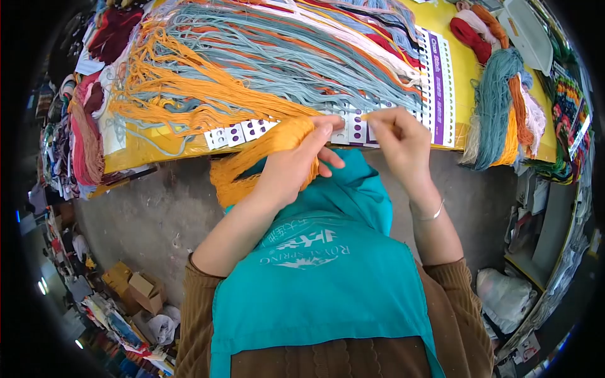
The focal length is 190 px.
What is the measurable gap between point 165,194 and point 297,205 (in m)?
1.24

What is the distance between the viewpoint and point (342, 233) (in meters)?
0.24

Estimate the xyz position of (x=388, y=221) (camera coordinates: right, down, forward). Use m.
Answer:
(0.181, 0.089, 0.438)

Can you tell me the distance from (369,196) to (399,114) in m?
0.24

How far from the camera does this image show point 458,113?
0.933 ft

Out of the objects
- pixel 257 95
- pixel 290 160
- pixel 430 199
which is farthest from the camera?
pixel 257 95

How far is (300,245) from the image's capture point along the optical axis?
0.758 feet

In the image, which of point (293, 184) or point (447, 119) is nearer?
point (293, 184)

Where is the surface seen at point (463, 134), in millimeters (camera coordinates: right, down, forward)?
(301, -101, 295)

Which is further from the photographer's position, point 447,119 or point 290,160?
point 447,119

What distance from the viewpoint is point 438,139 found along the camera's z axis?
0.986 ft

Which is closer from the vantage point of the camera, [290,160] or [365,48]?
[290,160]

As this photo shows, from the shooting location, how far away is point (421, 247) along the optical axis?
30.2cm

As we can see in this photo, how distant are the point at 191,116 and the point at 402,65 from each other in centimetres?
40.2

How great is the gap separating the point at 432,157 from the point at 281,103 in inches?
39.48

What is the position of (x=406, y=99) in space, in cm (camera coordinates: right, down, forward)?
(15.9, -14.7, 28.2)

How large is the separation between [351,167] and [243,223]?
0.932ft

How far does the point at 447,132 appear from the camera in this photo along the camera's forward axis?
0.30 metres

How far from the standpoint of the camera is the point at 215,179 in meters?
0.47

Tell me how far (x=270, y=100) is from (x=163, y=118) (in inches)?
10.18

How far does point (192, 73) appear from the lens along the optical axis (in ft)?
0.88

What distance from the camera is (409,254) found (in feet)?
0.73

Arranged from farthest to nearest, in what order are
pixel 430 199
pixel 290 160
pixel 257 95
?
1. pixel 257 95
2. pixel 430 199
3. pixel 290 160
